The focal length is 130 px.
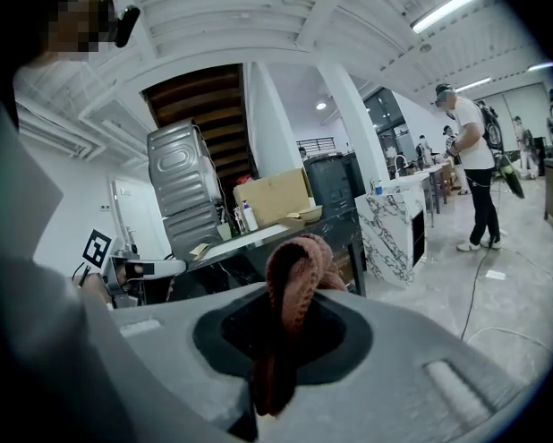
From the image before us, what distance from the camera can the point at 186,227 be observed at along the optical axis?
1080 millimetres

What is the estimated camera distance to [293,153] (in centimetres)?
121.4

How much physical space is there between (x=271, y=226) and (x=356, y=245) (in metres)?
0.51

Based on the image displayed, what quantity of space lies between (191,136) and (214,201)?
65.9cm

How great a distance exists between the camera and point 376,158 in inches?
47.36

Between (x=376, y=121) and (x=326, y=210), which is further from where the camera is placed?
(x=376, y=121)

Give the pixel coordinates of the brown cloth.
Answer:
(293, 259)

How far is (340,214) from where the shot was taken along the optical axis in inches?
21.56

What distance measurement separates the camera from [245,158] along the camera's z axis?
245.1 cm

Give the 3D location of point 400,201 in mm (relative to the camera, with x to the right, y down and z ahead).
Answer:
(851, -130, 724)

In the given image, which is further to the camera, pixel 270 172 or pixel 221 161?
pixel 221 161

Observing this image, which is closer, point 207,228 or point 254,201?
point 254,201

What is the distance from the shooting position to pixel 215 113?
62.37 inches

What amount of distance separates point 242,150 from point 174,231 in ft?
6.53

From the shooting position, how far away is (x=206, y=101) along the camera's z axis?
4.406 feet

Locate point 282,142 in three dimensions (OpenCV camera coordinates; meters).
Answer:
(0.055, -0.817, 1.280)

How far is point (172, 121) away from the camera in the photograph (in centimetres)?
141.1

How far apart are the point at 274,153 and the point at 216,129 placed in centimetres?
114.1
